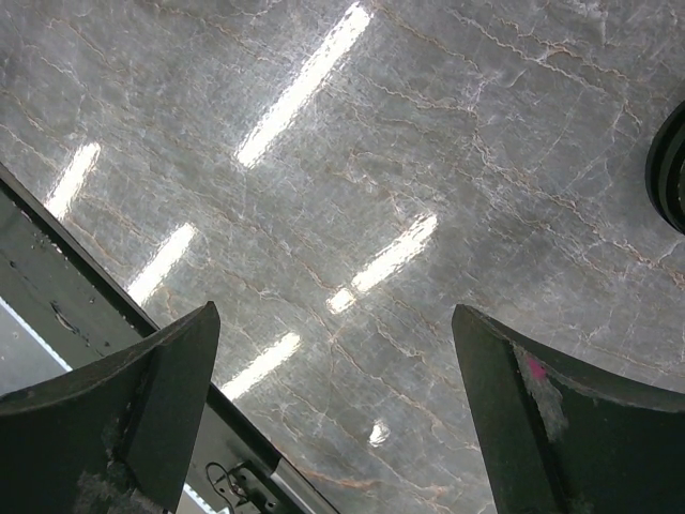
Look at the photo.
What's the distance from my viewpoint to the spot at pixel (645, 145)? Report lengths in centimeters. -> 23.2 cm
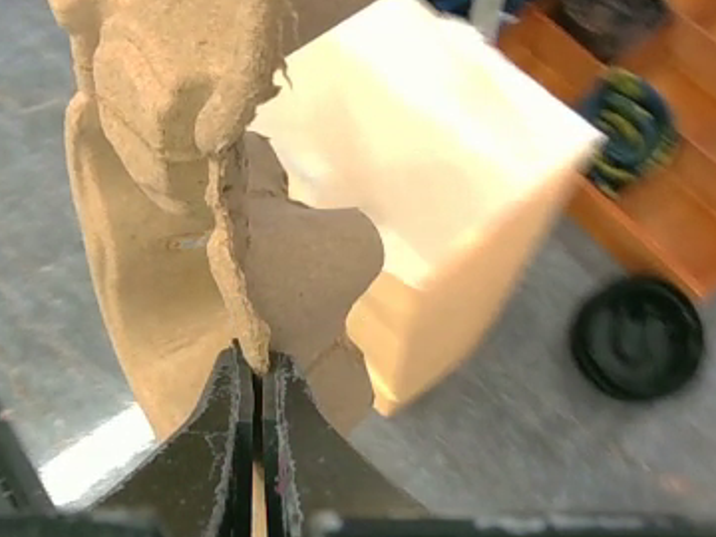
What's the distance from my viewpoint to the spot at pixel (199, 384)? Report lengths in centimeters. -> 20.1 cm
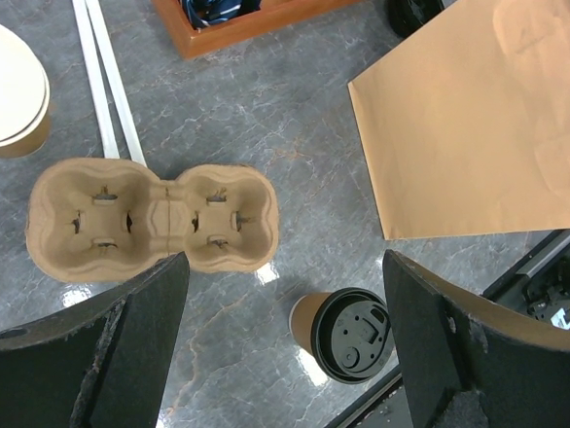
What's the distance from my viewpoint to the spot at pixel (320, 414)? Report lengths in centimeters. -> 43.8 cm
